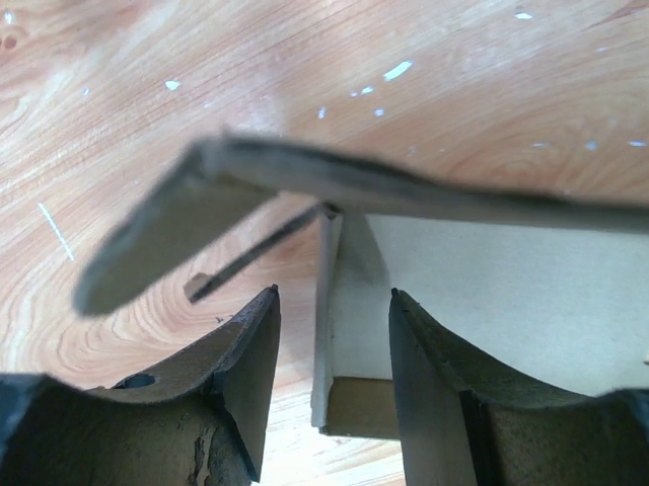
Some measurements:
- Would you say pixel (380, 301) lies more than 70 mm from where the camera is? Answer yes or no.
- yes
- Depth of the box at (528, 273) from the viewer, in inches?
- 6.1 in from the camera.
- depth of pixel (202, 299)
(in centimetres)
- Looks like 16.8 cm.
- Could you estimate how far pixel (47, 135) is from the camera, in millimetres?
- Roughly 148 mm.
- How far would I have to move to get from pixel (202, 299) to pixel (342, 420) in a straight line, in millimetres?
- The distance is about 71 mm.
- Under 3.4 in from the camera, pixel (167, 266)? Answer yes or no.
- no
